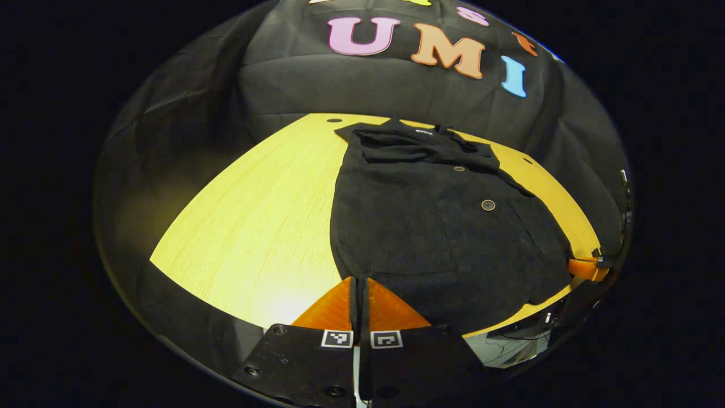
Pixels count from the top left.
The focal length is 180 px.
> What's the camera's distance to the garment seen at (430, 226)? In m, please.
0.189 m
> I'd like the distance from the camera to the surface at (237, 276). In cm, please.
12.4 cm
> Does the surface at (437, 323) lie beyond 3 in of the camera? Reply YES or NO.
YES
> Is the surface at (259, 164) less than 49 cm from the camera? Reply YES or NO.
YES
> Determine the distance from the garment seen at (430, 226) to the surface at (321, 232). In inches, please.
4.7 in
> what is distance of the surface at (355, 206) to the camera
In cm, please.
20.6 cm
